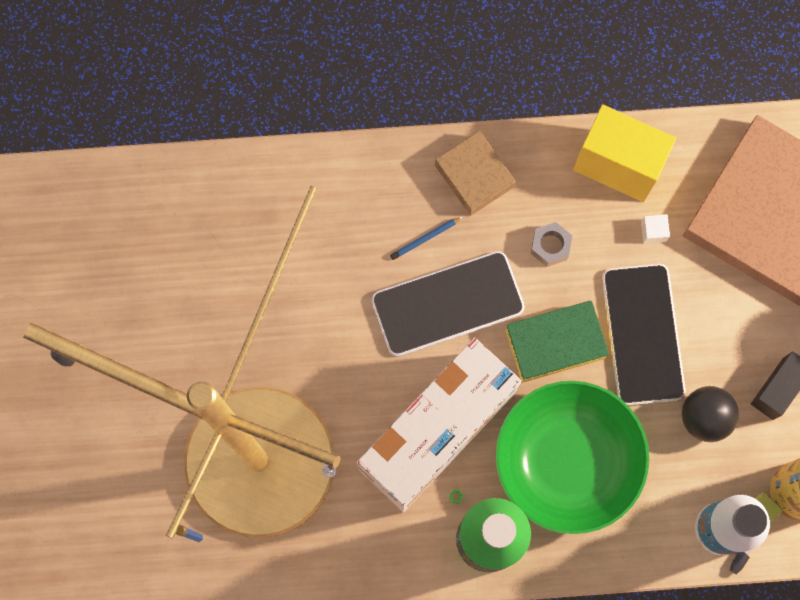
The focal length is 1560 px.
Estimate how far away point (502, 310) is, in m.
1.602
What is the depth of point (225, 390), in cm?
119.7
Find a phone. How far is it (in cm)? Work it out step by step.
Location: (643, 334)
Endpoints: (634, 266), (652, 402)
Size in the image = √((652 - 634)² + (402 - 266)²) = 137 px
True size ≈ 14.2 cm
Depth = focal length · true size / size in the image = 1560 · 14.2 / 137 = 161.7 cm
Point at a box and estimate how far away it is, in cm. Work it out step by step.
Location: (475, 173)
Endpoints: (455, 146), (494, 199)
Size in the image = √((494 - 455)² + (199 - 146)²) = 66 px
True size ≈ 7.0 cm
Depth = focal length · true size / size in the image = 1560 · 7.0 / 66 = 165.5 cm
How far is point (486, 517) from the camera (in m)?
1.422
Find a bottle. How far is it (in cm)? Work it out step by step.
Location: (493, 535)
Endpoints: (468, 511), (517, 560)
Size in the image = √((517 - 468)² + (560 - 511)²) = 69 px
True size ≈ 6.4 cm
Depth = focal length · true size / size in the image = 1560 · 6.4 / 69 = 144.7 cm
